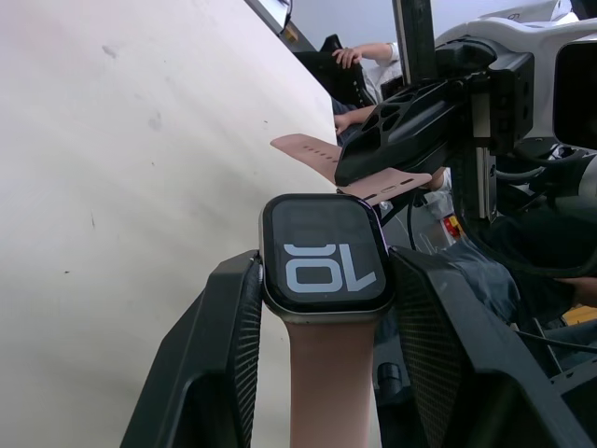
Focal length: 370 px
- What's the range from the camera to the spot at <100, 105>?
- Around 21.6 cm.
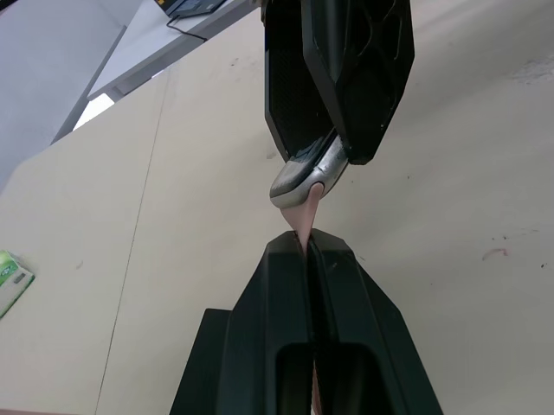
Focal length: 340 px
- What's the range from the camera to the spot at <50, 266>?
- Around 37.3 cm.
